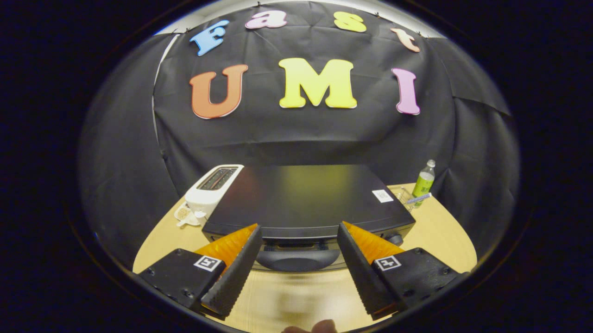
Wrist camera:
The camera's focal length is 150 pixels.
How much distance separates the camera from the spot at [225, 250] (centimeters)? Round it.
8 centimeters.
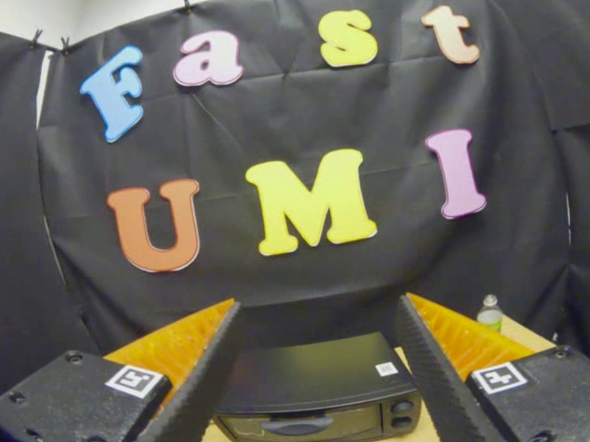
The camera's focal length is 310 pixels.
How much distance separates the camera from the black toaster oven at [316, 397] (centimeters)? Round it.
41 centimeters.
